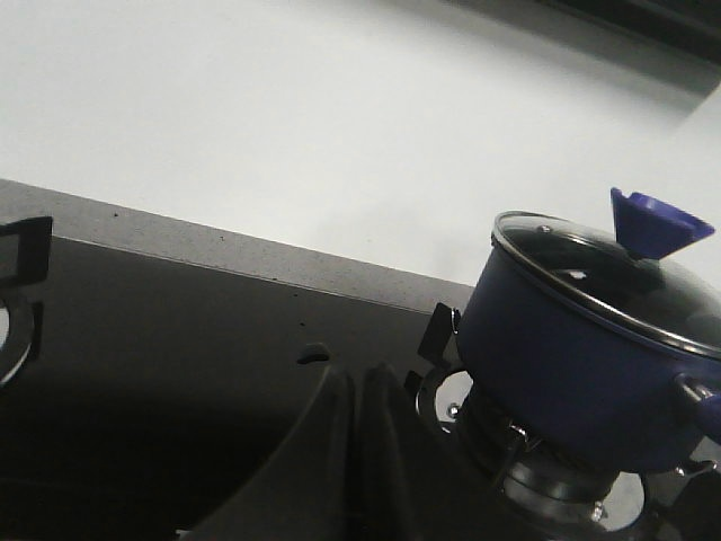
[request] Find the distance between pixel (279, 58) and the camera.
[reply] 51.6 cm
[request] Pixel (248, 135) — depth?
[reply] 54.3 cm
[request] When you look at this picture and think about how far things are from the camera, which would you say is nearer, pixel (479, 395) or pixel (489, 233)?
[reply] pixel (479, 395)
[request] Find the depth of pixel (256, 407).
[reply] 36.1 cm
[request] what depth is pixel (429, 85) at
[reply] 54.5 cm
[request] distance camera pixel (325, 249)
[reply] 60.7 cm
